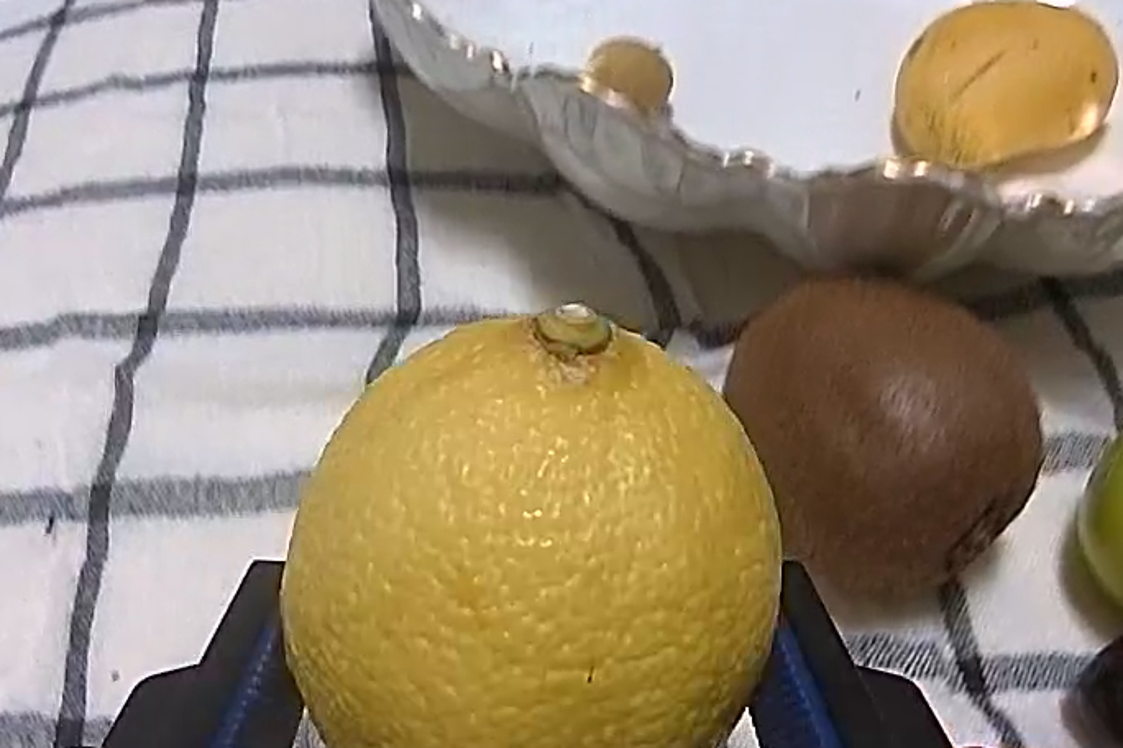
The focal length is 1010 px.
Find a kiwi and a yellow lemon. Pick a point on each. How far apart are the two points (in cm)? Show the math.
Kiwi: pixel (885, 414), depth: about 16.2 cm
Yellow lemon: pixel (531, 591), depth: about 8.3 cm
Difference in the image plane: about 6.1 cm
Depth difference = 16.2 - 8.3 = 7.9 cm
Total distance = sqrt(difference in the image plane^2 + depth difference^2) = sqrt(6.1^2 + 7.9^2) = 10.0 cm
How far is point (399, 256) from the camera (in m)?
0.250
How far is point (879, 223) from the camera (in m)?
0.181
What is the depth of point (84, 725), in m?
0.167
